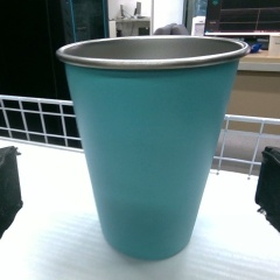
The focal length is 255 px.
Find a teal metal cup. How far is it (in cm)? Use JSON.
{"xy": [149, 153], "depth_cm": 10.3}
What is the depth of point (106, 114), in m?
0.100
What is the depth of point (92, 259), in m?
0.146
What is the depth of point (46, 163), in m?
0.243
